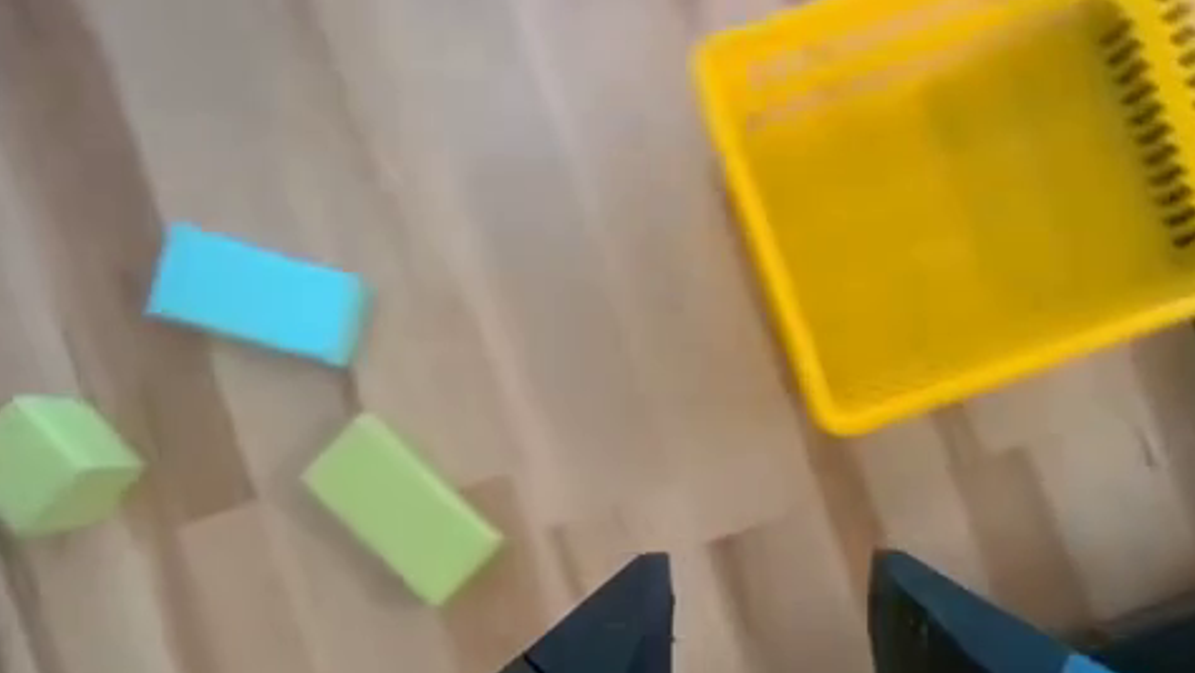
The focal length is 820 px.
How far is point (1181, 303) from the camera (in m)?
0.23
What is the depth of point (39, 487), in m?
0.24
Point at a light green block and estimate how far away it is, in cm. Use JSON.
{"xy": [379, 490], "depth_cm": 26.0}
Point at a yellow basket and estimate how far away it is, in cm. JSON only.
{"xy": [1024, 170], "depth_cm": 27.7}
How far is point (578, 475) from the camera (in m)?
0.27
